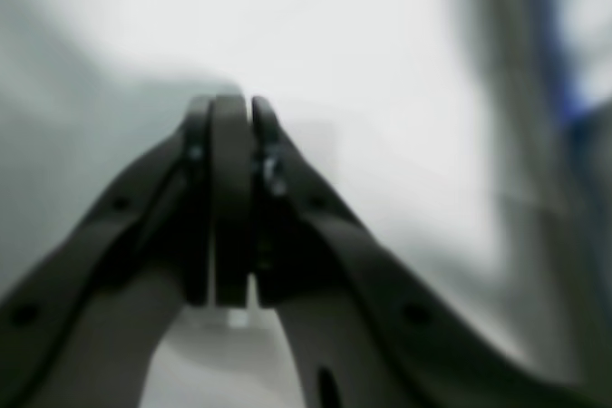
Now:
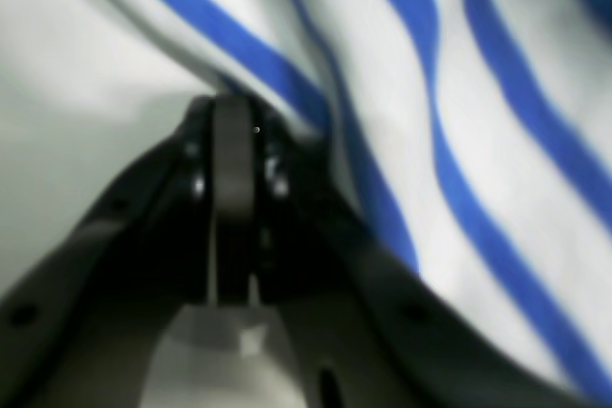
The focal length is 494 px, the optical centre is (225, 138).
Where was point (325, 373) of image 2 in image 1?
on the gripper
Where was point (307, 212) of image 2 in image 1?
on the gripper
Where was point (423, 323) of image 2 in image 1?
on the gripper
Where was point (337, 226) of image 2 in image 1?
on the gripper
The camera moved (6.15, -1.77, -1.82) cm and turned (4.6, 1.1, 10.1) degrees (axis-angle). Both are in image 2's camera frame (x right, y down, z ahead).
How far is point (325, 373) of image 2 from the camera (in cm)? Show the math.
In image 1: it moves with the camera, so can't triangulate
Depth by eye ≈ 7.9 cm
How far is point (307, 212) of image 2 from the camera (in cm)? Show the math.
In image 1: it moves with the camera, so can't triangulate
Depth by eye ≈ 8.3 cm
